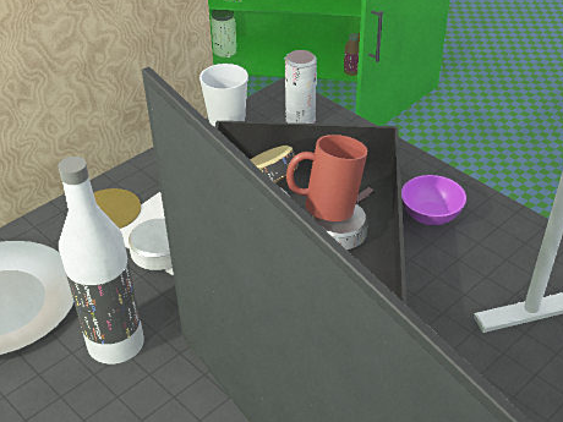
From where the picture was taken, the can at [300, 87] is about 1.41 m away.
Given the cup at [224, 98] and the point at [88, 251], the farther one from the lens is the cup at [224, 98].
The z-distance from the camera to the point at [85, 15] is 1.51 m.
